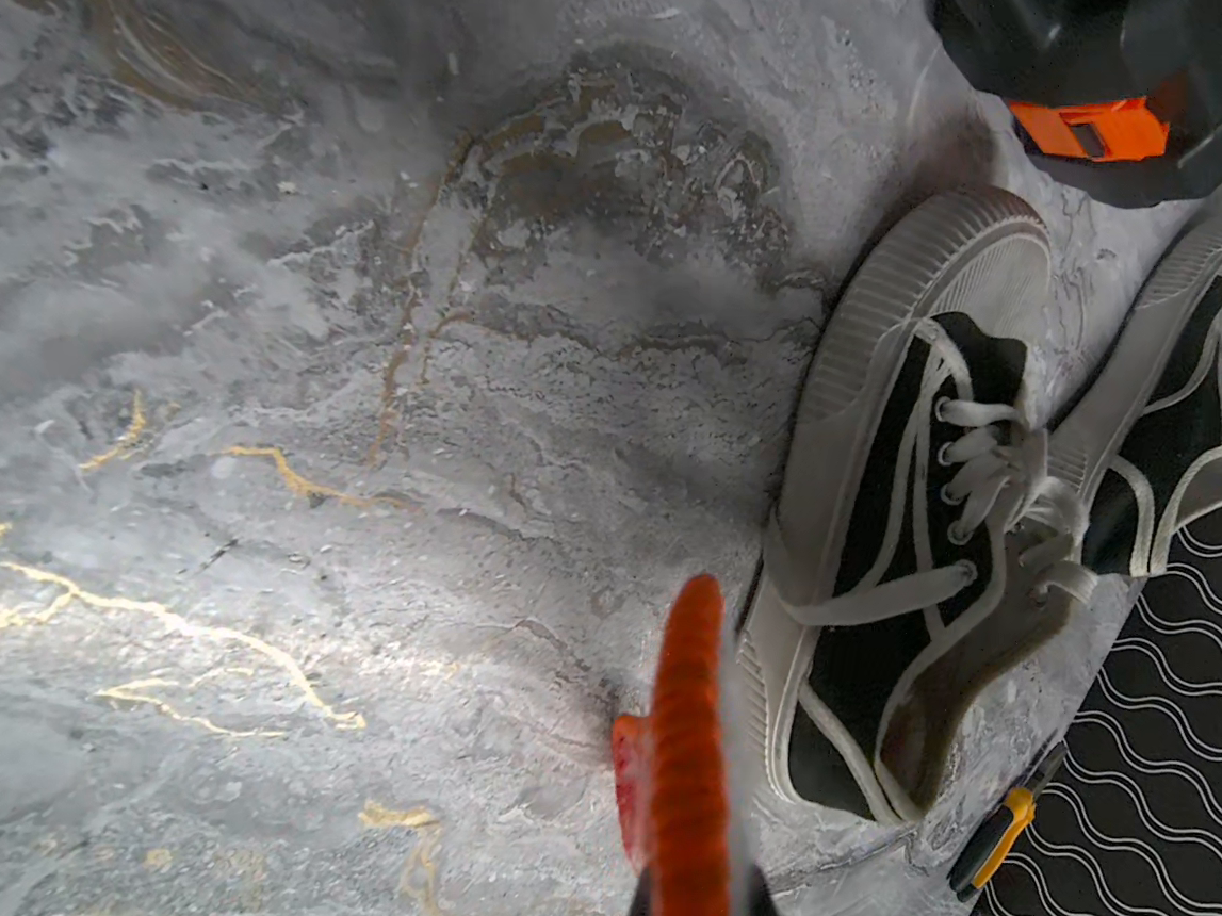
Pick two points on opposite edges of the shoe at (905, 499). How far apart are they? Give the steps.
True size ≈ 22.8 cm
Endpoints: (825, 805), (987, 190)
Apparent size = √((987 − 825)² + (805 − 190)²) = 636 px
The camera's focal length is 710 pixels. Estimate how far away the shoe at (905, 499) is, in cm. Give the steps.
Depth = focal length × true size / apparent size = 710 × 22.8 / 636 = 25.5 cm
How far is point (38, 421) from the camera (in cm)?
13.9
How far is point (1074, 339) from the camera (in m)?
0.405
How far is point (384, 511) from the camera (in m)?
0.188
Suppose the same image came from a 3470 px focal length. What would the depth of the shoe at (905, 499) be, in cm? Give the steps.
Depth = focal length × true size / apparent size = 3470 × 22.8 / 636 = 124.4 cm
